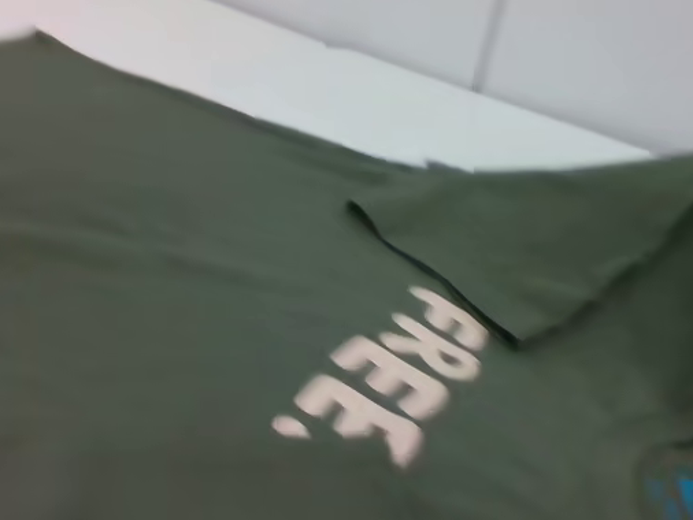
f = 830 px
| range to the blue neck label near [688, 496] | 0.37 m |
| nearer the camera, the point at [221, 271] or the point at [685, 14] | The point at [221, 271] |
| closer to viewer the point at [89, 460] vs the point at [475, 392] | The point at [89, 460] |
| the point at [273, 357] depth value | 0.40 m |
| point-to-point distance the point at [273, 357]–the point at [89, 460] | 0.11 m |
